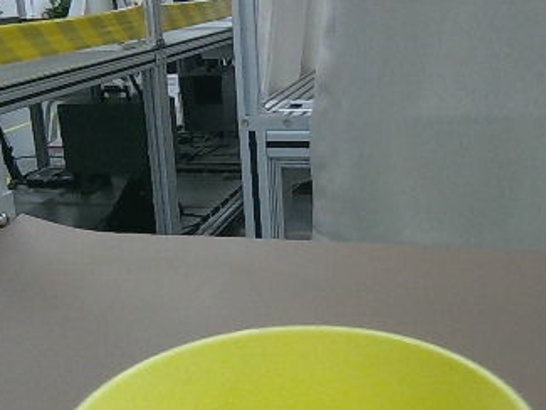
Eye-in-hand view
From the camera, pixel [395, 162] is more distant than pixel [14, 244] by 28 centimetres.
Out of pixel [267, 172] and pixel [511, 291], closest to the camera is pixel [511, 291].
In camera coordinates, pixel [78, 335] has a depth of 41 centimetres.
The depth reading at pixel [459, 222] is 85 centimetres.
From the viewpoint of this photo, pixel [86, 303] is 46 centimetres away.
